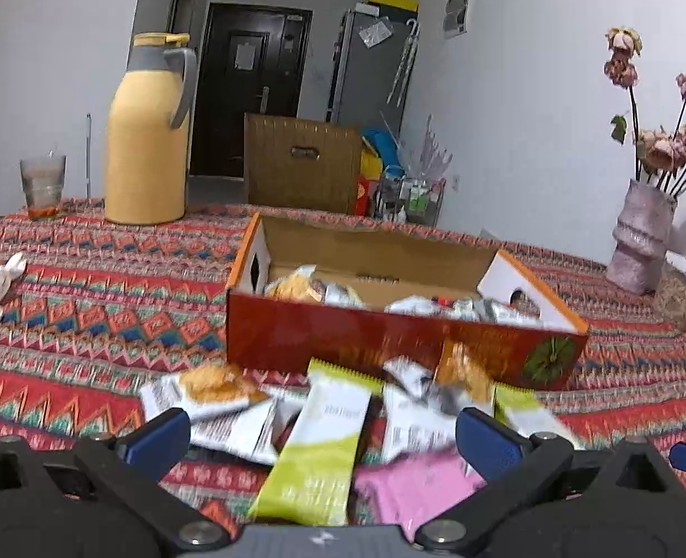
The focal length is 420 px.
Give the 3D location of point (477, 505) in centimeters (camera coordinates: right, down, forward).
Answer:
(2.5, 4.1, 6.6)

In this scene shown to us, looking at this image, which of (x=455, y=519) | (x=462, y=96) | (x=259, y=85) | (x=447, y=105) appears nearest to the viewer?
(x=455, y=519)

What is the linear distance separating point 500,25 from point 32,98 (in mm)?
2910

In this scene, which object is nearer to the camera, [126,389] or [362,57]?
[126,389]

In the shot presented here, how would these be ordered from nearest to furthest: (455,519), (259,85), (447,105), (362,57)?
1. (455,519)
2. (447,105)
3. (362,57)
4. (259,85)

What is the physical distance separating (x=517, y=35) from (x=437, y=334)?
1.747 metres

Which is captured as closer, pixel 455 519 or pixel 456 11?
pixel 455 519

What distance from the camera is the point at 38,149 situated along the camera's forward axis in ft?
7.400

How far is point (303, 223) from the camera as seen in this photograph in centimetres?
50.6

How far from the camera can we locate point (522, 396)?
0.307 meters

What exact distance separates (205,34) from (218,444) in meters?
4.984

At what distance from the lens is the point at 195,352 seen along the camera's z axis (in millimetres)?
328

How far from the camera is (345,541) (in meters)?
0.055

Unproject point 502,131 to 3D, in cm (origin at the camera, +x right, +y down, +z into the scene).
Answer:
(69.2, -64.3, 164.0)

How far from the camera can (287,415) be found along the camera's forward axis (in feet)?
0.847

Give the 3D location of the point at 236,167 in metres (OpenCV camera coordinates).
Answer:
(-1.250, -1.335, 4.704)

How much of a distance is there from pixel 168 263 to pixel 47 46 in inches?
110.55

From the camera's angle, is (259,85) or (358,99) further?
(259,85)

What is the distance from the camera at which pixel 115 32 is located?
6.797ft

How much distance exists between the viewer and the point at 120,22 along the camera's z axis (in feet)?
6.727

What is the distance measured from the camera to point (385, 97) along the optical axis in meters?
2.986

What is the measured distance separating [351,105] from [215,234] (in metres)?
2.682

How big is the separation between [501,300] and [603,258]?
770 mm
